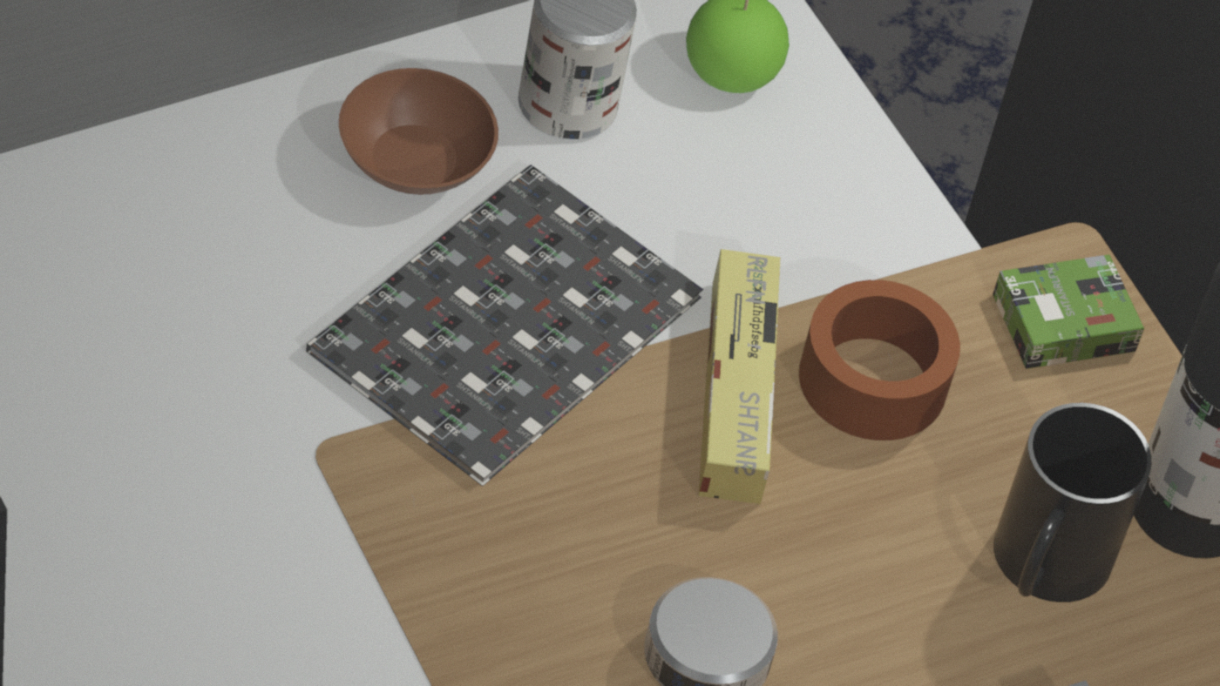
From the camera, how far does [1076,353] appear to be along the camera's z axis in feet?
9.412

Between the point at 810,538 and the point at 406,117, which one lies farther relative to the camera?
the point at 406,117

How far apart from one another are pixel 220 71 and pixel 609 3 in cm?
28.7

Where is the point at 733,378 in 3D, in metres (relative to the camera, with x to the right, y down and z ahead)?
(0.085, 0.024, 2.776)

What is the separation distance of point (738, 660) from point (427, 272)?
1.280ft

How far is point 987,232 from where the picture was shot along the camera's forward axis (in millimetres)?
3592

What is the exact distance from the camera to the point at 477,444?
2748 mm

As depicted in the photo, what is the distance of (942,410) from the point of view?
283.4 cm

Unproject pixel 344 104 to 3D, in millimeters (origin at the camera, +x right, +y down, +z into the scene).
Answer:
(-190, -171, 2894)

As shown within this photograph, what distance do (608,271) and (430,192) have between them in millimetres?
138

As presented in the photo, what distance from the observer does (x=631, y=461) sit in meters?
2.769

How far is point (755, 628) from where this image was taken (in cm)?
265.1

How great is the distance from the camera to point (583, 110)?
2.921 metres

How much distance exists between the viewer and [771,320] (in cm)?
281.3

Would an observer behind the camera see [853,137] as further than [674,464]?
Yes

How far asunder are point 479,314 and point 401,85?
20.7cm

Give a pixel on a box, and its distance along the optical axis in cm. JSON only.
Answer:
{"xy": [740, 377], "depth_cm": 277.7}

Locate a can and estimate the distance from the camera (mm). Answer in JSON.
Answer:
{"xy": [575, 65], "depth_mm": 2883}
